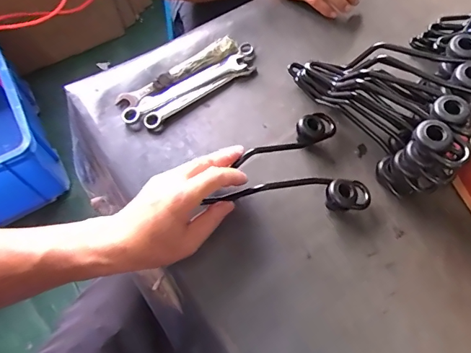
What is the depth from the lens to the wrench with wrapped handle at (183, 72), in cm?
52.8
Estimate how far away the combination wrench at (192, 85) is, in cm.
51.9
